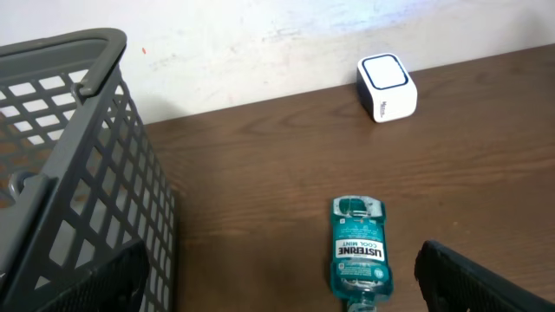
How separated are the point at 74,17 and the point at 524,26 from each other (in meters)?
0.95

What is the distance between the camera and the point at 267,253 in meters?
0.40

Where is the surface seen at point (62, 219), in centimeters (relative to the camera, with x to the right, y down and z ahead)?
(-13.0, 3.8, 16.6)

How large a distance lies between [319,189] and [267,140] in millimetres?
163

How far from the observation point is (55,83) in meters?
0.37

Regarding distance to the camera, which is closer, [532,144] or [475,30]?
[532,144]

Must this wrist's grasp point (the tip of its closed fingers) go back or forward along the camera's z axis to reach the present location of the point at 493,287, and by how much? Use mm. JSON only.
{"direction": "back", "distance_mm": 32}

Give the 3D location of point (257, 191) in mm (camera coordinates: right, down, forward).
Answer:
(-38, 60, 478)

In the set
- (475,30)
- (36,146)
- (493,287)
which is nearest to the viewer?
(493,287)

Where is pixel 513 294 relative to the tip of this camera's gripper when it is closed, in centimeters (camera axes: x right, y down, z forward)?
(5.2, -0.4, -3.5)

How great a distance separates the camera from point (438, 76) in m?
0.65

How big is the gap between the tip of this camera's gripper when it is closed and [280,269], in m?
0.31

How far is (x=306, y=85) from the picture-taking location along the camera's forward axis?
2.193 ft

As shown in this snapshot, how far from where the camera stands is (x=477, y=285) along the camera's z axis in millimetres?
67

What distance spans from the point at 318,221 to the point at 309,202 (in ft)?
0.12

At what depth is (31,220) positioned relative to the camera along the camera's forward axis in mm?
145

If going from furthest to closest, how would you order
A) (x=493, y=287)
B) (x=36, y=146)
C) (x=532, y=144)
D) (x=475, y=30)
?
(x=475, y=30)
(x=532, y=144)
(x=36, y=146)
(x=493, y=287)

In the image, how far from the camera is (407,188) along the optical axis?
0.44 m

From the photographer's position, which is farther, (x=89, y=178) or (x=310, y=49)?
(x=310, y=49)

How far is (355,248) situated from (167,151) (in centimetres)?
42.9

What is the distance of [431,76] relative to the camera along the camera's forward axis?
2.134 ft

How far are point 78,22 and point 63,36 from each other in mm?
268

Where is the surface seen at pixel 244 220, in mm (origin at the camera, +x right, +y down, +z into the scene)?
(-54, 101, 441)

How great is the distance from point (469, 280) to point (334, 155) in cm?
44.9

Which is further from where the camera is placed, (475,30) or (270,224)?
(475,30)

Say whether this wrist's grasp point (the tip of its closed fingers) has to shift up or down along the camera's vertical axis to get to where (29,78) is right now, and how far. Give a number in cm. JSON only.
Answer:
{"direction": "up", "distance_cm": 12.5}

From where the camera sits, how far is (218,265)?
15.45 inches
